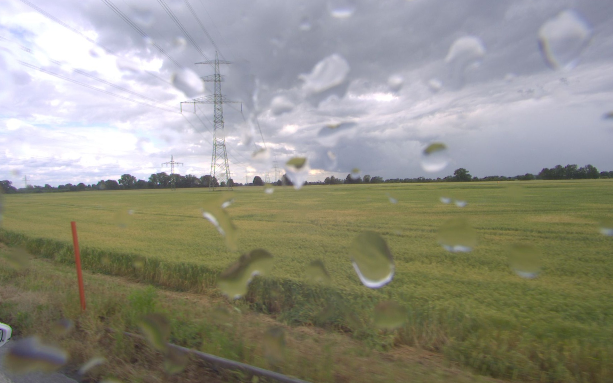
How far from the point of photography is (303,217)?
25.3 metres

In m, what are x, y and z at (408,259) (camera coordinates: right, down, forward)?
(3.25, 2.09, 10.48)

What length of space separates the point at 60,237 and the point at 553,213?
1223 inches

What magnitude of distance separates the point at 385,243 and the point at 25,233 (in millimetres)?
17339

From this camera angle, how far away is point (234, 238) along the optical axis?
48.4ft

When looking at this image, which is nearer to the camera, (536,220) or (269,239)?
(269,239)

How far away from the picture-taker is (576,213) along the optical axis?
24.9 metres

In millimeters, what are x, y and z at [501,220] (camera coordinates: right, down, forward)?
(12450, 1786, 21090)

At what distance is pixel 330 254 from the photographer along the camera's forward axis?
36.7 feet

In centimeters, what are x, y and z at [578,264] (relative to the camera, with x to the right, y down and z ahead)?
(772, 200, 939)

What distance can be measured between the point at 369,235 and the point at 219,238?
6.85 metres

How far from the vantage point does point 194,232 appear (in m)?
17.3

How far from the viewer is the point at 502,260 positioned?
988cm

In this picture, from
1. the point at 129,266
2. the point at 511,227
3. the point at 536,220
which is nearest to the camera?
the point at 129,266

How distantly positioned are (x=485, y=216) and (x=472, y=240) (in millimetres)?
11309

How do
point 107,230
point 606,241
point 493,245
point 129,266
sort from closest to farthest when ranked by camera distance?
1. point 129,266
2. point 493,245
3. point 606,241
4. point 107,230

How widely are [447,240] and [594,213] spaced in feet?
59.0

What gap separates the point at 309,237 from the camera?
14.7m

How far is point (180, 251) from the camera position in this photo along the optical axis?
1110 cm

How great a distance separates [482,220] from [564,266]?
40.7ft

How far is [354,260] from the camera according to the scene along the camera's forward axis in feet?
34.5

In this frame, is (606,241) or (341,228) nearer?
(606,241)

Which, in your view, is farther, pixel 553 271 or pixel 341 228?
pixel 341 228
